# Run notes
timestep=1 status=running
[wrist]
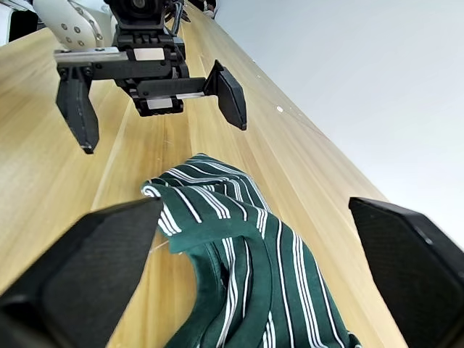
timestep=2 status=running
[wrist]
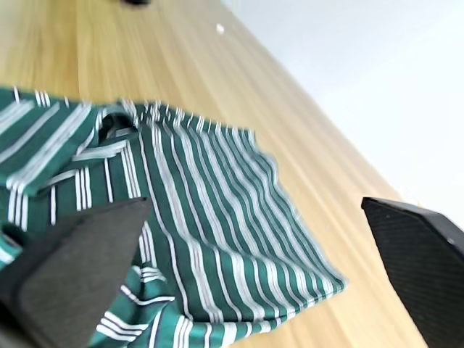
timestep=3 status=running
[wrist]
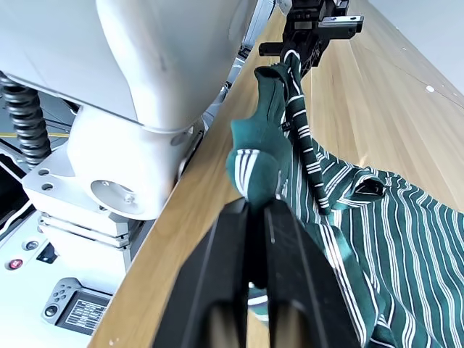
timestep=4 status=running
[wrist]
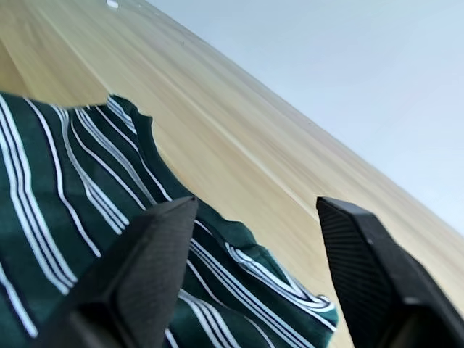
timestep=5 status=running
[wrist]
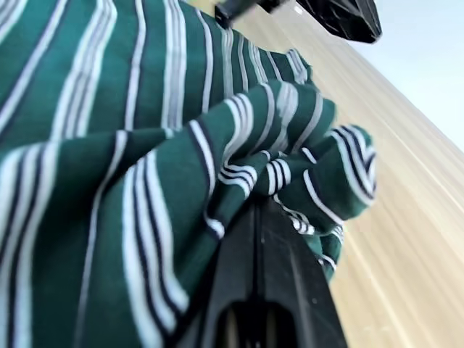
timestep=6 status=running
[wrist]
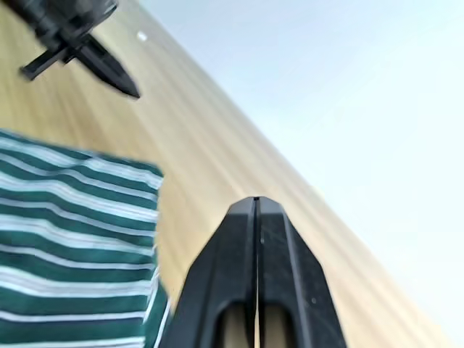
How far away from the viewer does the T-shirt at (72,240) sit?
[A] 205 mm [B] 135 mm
[A] 205 mm
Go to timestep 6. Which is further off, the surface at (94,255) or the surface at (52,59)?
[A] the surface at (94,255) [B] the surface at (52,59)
[B] the surface at (52,59)
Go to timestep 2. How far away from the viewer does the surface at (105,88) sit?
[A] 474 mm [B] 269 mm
[B] 269 mm
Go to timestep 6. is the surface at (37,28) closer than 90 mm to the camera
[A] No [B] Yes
[A] No
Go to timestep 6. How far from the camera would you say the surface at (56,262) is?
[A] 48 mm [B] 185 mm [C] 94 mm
[B] 185 mm
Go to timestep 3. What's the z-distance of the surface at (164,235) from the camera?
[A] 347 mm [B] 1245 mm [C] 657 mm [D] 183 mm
[D] 183 mm
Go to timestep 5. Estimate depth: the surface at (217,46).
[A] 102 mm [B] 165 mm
[B] 165 mm
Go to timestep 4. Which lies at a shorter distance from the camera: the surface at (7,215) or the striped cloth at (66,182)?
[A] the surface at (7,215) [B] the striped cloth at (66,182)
[A] the surface at (7,215)
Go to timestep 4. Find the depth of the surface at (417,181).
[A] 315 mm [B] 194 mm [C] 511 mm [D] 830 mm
[C] 511 mm
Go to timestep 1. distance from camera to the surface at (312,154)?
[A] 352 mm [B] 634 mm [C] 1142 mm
[B] 634 mm
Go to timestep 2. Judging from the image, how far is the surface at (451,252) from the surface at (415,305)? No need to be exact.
21 mm
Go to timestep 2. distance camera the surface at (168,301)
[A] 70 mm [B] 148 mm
[B] 148 mm
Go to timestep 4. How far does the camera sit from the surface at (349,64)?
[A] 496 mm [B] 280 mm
[A] 496 mm
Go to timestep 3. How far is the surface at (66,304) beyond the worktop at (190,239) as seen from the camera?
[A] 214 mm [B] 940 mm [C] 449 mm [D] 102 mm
[C] 449 mm
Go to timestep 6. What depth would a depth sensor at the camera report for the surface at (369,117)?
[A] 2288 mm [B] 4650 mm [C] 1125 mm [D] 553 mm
[D] 553 mm
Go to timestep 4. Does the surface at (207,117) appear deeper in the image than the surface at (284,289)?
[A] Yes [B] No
[A] Yes
